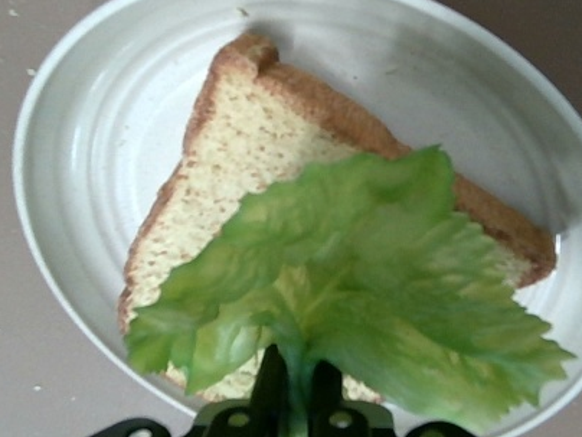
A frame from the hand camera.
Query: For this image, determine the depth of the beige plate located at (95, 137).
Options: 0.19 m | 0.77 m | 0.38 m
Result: 0.19 m
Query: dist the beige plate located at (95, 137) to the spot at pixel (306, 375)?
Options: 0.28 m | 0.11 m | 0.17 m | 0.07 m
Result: 0.11 m
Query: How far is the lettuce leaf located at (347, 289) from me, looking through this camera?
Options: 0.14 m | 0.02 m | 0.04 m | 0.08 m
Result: 0.14 m
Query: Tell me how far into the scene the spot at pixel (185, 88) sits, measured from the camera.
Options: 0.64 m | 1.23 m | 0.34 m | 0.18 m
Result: 0.18 m
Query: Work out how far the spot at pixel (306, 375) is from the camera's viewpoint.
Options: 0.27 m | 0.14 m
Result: 0.14 m
